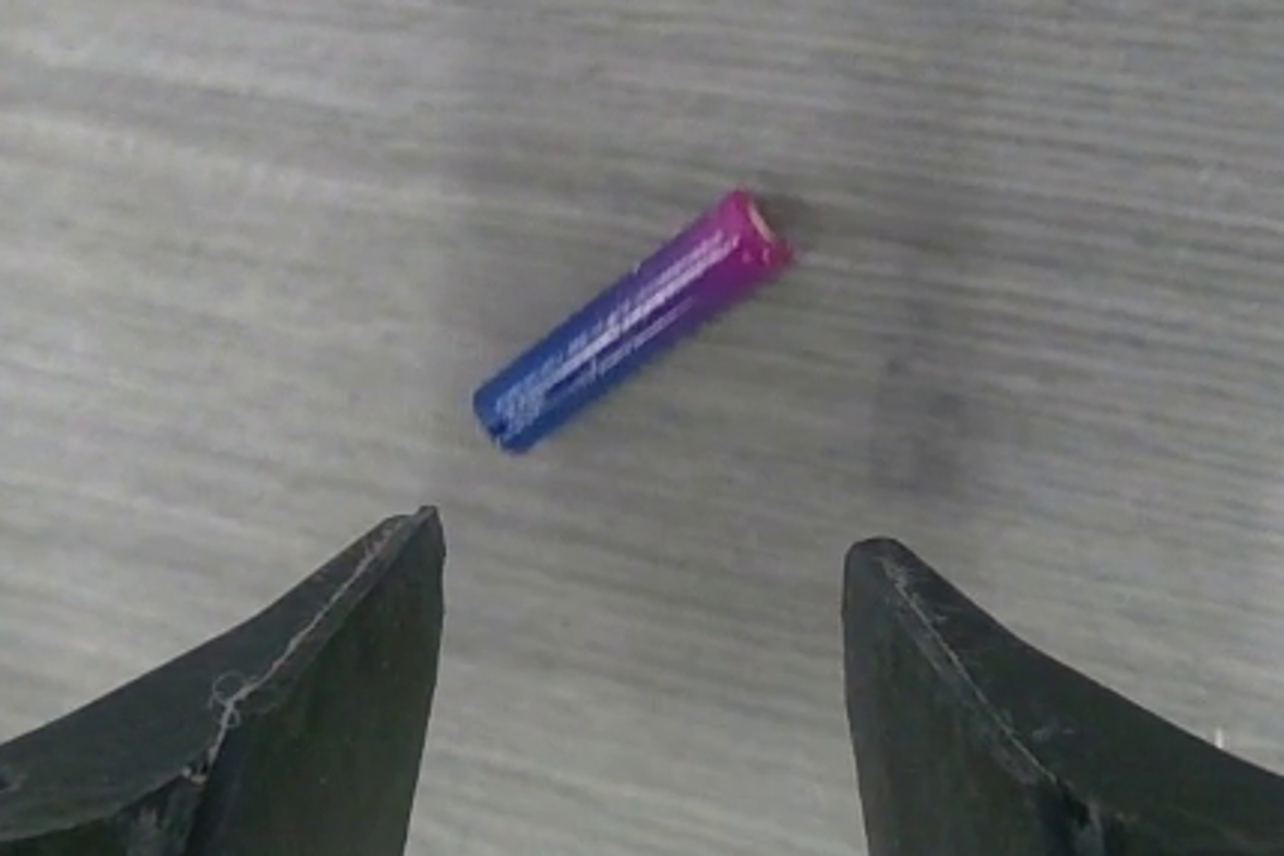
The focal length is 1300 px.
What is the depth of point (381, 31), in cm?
16.0
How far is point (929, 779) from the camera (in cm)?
10.1
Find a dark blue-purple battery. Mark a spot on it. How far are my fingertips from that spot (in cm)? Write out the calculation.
Where the fingertips would meet: at (636, 564), depth ≈ 14.9 cm
Dark blue-purple battery: at (722, 255), depth ≈ 14.8 cm
Ahead = object depth - fingertip depth = 14.8 - 14.9 = -0.1 cm
Right of the fingertips ≈ 1.0 cm
Down from the fingertips ≈ -3.5 cm
Straight-line distance = √(ahead² + right² + down²) = √((-0.1)² + 1.0² + (-3.5)²) = 3.6 cm
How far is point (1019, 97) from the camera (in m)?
0.143
